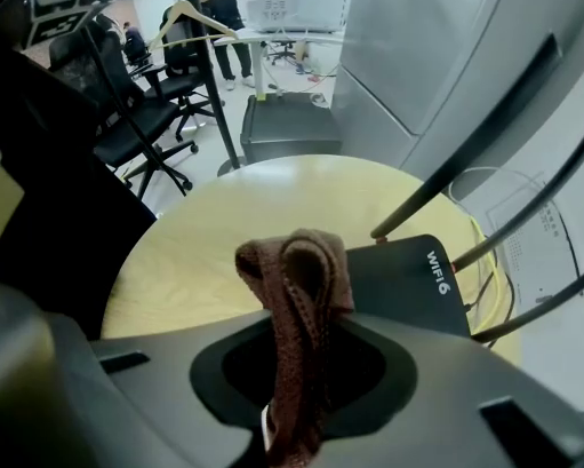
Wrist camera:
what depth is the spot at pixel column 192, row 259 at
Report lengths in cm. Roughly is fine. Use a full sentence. From the lens, the spot at pixel column 192, row 259 is about 18 centimeters away.
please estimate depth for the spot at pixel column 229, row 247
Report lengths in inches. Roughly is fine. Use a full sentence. The camera sees the spot at pixel column 229, row 247 at a depth of 7 inches.
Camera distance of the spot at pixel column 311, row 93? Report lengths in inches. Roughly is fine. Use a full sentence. From where the picture was taken, the spot at pixel column 311, row 93 is about 28 inches away.
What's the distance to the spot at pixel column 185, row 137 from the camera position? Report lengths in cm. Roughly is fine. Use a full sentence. The range from the camera to the spot at pixel column 185, row 137 is 127 centimeters.
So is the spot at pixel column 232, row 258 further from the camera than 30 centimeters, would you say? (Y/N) N.
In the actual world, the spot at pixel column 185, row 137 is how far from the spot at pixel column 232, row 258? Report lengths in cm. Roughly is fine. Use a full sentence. distance from the spot at pixel column 185, row 137 to the spot at pixel column 232, row 258 is roughly 165 centimeters
